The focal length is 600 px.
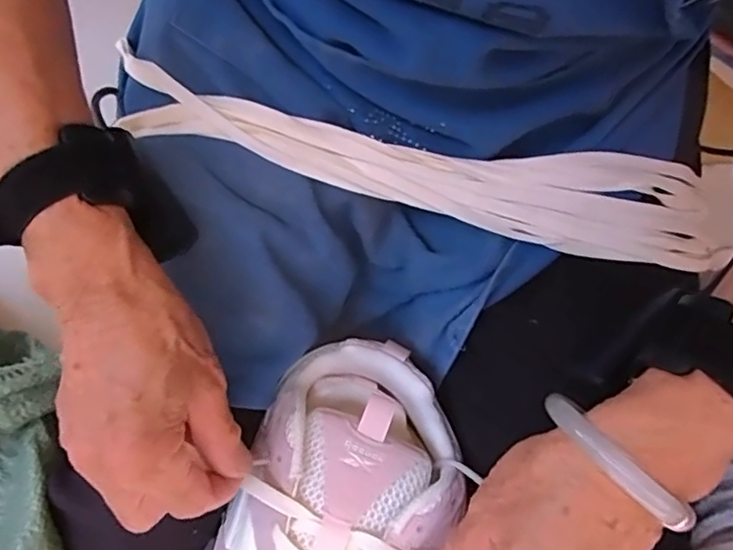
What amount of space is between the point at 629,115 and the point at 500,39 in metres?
0.104

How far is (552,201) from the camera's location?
340 millimetres

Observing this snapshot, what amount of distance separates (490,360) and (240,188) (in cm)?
17.6

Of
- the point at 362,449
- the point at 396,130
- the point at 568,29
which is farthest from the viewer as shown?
the point at 396,130

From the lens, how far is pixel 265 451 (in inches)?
12.82

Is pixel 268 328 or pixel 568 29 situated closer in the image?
pixel 568 29

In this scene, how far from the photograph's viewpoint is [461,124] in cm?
34.3

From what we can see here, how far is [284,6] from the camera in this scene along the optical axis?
12.40 inches

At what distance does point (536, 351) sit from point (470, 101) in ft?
0.478

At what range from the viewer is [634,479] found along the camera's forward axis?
22.0cm

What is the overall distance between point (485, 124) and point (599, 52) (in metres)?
0.071

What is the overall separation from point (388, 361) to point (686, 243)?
18.5cm

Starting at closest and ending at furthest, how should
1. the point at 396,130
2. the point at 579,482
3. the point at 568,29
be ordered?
the point at 579,482 → the point at 568,29 → the point at 396,130

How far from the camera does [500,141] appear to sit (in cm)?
34.5

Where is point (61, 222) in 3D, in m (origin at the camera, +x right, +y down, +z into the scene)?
(-0.121, -0.021, 0.229)

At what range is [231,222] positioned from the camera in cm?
32.5

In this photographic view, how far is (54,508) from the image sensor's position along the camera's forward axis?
1.154ft

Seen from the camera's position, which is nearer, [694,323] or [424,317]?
[694,323]

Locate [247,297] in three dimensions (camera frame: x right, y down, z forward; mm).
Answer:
(-66, 12, 326)

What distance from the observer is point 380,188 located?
33.8 centimetres

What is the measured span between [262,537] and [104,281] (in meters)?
0.158

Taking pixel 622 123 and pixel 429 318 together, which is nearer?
pixel 622 123

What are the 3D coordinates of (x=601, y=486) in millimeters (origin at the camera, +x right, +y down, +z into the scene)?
(86, 77, 227)
